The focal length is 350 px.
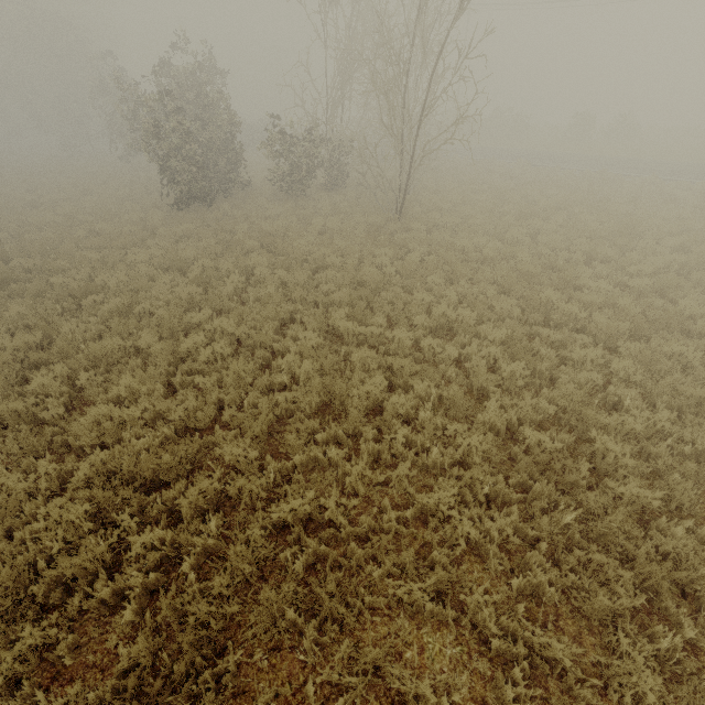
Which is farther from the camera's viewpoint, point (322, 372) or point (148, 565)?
point (322, 372)

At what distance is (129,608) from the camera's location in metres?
3.88

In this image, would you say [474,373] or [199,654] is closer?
[199,654]

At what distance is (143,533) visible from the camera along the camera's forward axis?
440 cm

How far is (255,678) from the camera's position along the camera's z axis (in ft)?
11.2

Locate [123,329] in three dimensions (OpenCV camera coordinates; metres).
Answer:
(-5.43, -0.54, 8.38)

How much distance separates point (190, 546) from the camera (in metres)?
4.53

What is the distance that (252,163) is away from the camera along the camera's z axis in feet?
94.3

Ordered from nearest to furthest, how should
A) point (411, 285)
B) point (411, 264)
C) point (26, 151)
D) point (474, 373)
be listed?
1. point (474, 373)
2. point (411, 285)
3. point (411, 264)
4. point (26, 151)

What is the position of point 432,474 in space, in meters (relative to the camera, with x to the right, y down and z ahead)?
(1.24, 1.89, 5.46)

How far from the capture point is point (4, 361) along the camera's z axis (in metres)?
7.70

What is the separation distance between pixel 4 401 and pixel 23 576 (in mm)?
3920

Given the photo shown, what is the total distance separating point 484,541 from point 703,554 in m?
2.26

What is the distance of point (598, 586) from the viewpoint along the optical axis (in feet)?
12.5

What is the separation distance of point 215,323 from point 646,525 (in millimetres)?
8441

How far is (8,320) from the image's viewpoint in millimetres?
9086

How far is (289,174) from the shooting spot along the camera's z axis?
727 inches

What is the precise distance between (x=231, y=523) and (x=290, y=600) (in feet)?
4.88

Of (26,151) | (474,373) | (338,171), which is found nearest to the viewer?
(474,373)

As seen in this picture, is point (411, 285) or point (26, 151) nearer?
point (411, 285)

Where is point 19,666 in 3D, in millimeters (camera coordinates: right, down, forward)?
(-3248, 3065, 3436)
